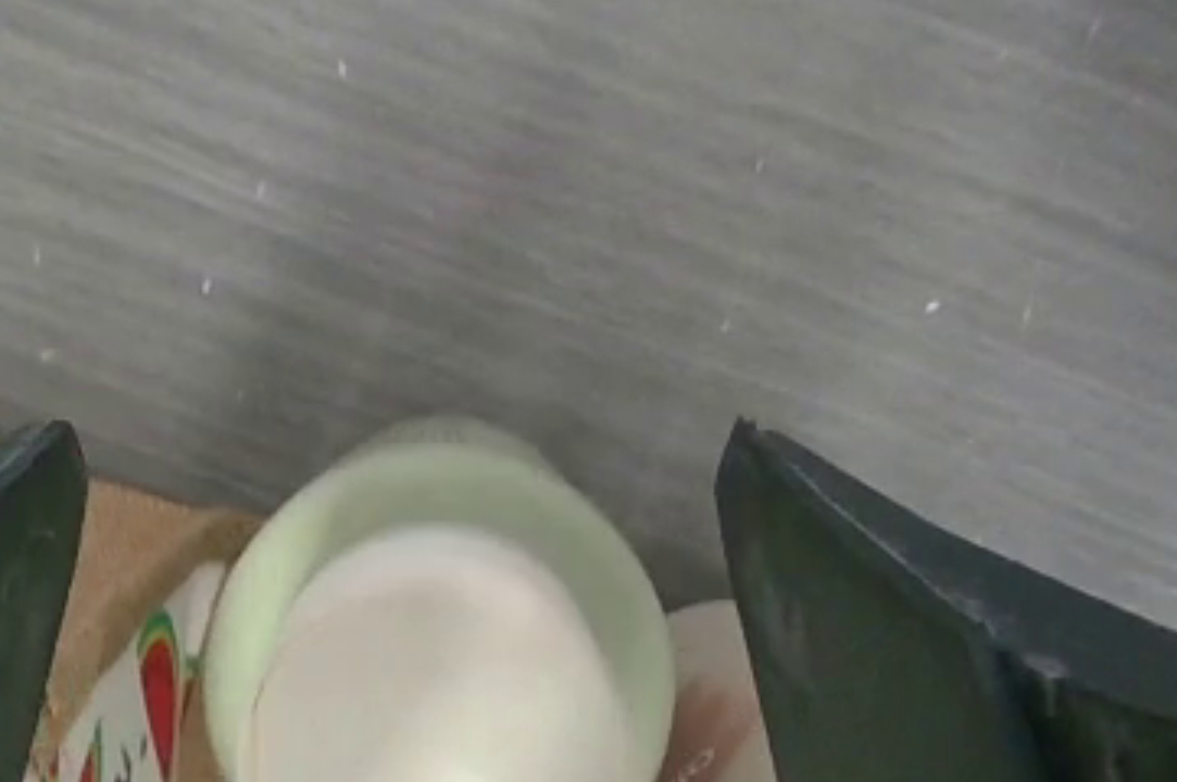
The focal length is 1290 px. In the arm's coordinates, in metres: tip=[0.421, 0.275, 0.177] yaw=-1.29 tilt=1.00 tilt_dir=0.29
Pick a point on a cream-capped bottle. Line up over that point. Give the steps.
Cream-capped bottle: at (435, 728)
Where the gripper would land: (422, 457)
Error right in the picture: about 0.004 m
Error up in the picture: about -0.030 m
Picture right, in the arm's axes = (cos(yaw), sin(yaw)) = (cos(-1.29), sin(-1.29)) = (0.277, -0.961)
Picture up, in the arm's axes = (-sin(yaw), cos(yaw)) = (0.961, 0.277)
Move = error right * picture right + error up * picture up = 0.004 * (0.277, -0.961) + (-0.030) * (0.961, 0.277) = (-0.028, -0.012) m
Goal = tip + move = (0.421, 0.275) + (-0.028, -0.012) = (0.393, 0.263) m
Length of the move = sqrt((-0.028)^2 + (-0.012)^2) = 0.030 m
Already lined up (within 0.02 m)? 0.030 >= 0.02, so no
